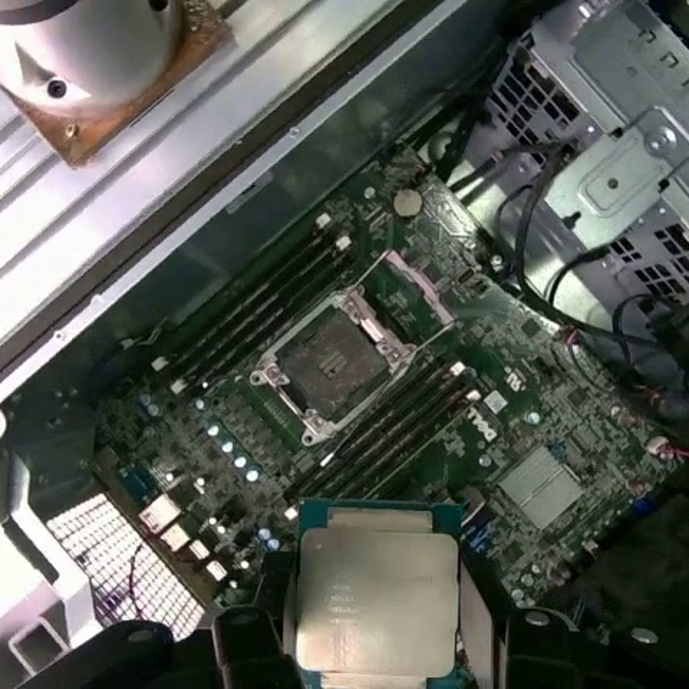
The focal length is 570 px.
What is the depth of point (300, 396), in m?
0.40
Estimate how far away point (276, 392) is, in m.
0.40
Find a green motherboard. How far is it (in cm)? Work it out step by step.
Location: (365, 365)
Edges: (227, 572), (531, 311)
Span in pixels = sqrt((531 - 227)^2 + (572 - 311)^2) = 401 px
Physical span: about 27.8 cm
Distance = focal length * physical span / span in pixels = 570 * 27.8 / 401 = 39.5 cm
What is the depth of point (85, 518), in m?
0.32
